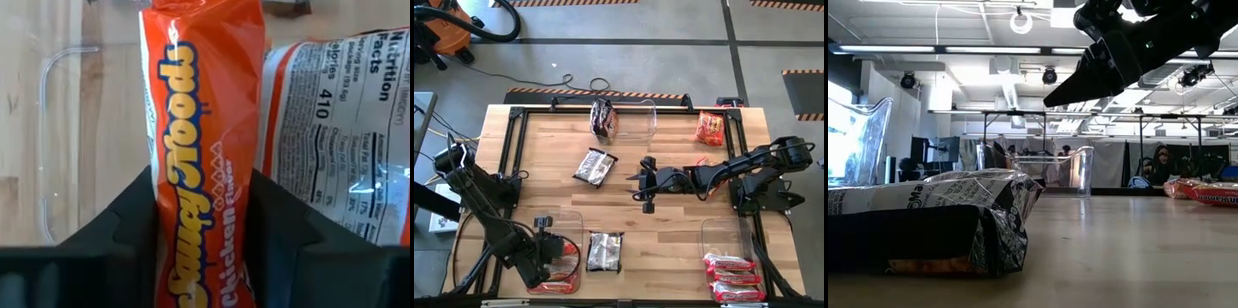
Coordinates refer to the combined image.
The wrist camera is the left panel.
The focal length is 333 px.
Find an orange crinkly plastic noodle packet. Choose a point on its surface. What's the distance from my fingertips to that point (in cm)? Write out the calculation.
Where the fingertips would meet: pixel (202, 184), depth ≈ 11.0 cm
Orange crinkly plastic noodle packet: pixel (202, 133), depth ≈ 7.4 cm
Forward = object depth - fingertip depth = 7.4 - 11.0 = -3.6 cm
Right of the fingertips ≈ -0.3 cm
Down from the fingertips ≈ -1.7 cm
Total distance = √(forward² + right² + down²) = √((-3.6)² + (-0.3)² + (-1.7)²) = 4.0 cm
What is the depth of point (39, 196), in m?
0.230
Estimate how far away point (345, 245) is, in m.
0.060
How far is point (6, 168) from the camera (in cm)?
23.1
